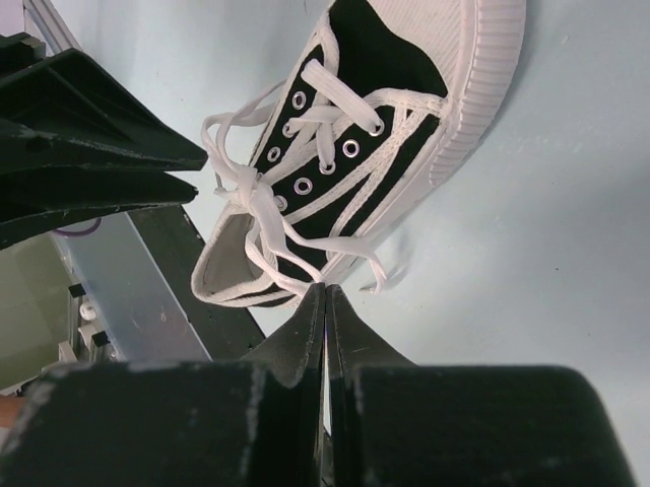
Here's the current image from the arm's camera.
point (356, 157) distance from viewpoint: 19.2 centimetres
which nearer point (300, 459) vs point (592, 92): point (300, 459)
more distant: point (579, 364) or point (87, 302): point (87, 302)
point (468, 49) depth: 15.6 centimetres
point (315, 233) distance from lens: 21.1 centimetres
